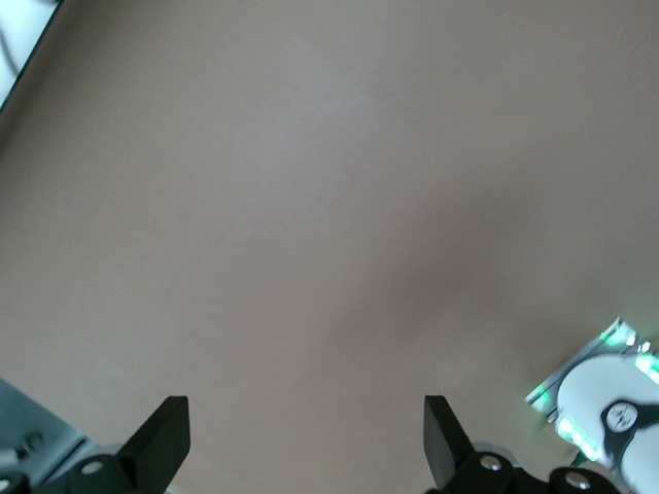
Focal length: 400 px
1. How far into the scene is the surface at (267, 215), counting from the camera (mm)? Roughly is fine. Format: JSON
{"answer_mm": 610}
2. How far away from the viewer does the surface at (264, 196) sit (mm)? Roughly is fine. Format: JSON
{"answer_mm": 603}
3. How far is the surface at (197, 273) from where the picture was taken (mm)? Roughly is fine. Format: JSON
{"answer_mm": 640}
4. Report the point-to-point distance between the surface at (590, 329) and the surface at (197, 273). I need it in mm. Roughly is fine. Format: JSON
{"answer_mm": 628}
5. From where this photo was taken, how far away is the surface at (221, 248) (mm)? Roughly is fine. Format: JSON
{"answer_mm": 627}
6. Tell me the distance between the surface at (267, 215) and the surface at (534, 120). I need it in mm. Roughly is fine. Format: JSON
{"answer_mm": 407}
